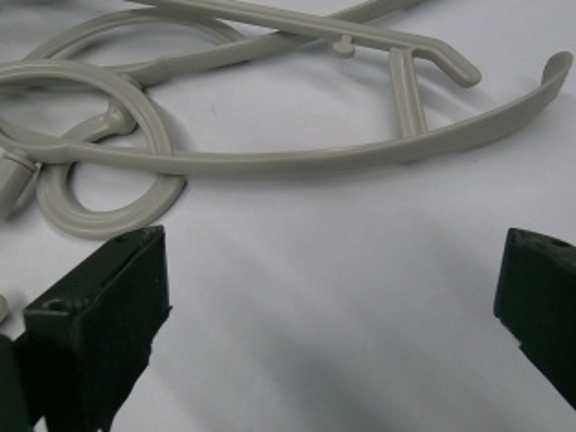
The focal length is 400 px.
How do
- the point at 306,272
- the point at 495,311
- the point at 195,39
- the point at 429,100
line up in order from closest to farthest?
the point at 495,311
the point at 306,272
the point at 429,100
the point at 195,39

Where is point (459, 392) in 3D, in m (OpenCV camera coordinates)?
(0.053, 0.054, 0.122)

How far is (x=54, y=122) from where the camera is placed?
0.20m

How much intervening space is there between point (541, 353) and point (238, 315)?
0.301 ft

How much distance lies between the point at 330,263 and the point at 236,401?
0.184 feet

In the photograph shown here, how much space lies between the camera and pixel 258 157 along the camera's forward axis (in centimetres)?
15.9

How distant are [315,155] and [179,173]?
5.7 cm

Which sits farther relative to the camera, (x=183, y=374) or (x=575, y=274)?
(x=183, y=374)

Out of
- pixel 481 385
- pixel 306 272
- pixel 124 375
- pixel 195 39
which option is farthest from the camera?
pixel 195 39

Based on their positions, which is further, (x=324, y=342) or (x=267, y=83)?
(x=267, y=83)

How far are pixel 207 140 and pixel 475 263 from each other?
12.4 centimetres

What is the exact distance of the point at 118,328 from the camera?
68 millimetres

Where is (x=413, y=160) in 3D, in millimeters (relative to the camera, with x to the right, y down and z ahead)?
(53, -23, 169)

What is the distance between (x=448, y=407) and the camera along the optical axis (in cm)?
12.0

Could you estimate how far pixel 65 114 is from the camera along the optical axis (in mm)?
199

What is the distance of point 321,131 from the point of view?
0.596ft

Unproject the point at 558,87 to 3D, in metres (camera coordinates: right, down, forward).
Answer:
(0.114, -0.054, 0.166)

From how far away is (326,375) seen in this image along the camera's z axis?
5.03 inches

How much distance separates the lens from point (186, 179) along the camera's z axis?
172 mm

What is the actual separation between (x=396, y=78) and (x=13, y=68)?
17.9 cm

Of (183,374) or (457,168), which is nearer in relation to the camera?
(183,374)

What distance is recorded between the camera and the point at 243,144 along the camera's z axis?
0.594 ft

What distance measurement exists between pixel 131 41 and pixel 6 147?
0.311 feet
